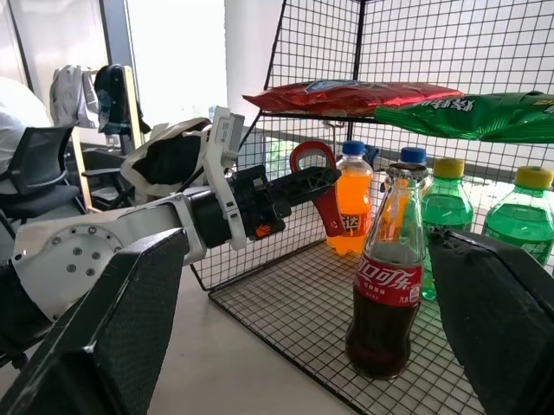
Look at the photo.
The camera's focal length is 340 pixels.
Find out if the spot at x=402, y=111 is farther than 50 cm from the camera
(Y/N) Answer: N
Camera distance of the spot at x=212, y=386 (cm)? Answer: Roughly 27.7 cm
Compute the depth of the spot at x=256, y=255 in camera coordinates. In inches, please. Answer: Roughly 18.5 in
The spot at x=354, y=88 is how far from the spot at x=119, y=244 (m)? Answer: Roughly 0.228 m
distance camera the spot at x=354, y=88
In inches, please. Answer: Roughly 11.7 in
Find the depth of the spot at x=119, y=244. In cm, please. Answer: Roughly 24.1 cm
